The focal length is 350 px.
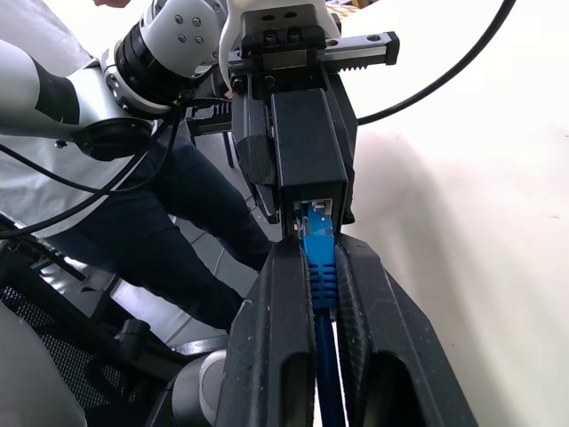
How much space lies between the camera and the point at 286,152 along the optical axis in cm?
10.2

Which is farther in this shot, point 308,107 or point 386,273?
point 308,107

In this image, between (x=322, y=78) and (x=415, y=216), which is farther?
(x=415, y=216)

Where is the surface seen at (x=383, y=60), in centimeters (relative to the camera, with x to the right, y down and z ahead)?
(4.2, -6.2, 14.1)

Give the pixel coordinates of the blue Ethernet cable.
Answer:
(317, 258)

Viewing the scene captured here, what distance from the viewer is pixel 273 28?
139 mm

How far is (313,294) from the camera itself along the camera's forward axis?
82mm

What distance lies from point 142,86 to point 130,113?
0.029 m

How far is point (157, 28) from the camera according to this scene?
0.731 ft

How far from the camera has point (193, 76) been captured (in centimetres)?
25.9

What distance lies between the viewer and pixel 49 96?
248 mm

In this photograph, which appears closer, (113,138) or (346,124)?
(346,124)

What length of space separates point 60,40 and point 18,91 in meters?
0.437

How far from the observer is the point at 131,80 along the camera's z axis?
0.847ft

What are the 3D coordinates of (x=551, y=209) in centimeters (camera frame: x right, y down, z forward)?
(16.9, -0.2, 21.6)

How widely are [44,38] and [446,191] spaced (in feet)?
2.057

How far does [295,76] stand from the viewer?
0.139 metres

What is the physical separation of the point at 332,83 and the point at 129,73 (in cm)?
18.1
